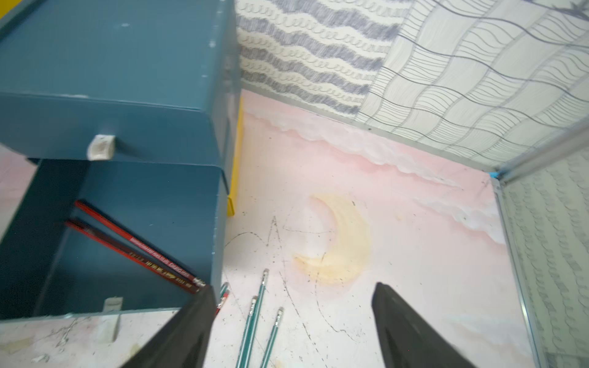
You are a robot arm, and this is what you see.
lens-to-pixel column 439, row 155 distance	51.0 cm
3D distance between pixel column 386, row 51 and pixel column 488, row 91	20.9 cm
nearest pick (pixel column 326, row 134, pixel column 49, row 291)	Pixel column 49, row 291
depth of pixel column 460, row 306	33.8 cm
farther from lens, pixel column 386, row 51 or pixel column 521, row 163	Pixel column 521, row 163
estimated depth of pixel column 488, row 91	39.3 cm
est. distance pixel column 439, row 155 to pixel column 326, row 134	29.2 cm
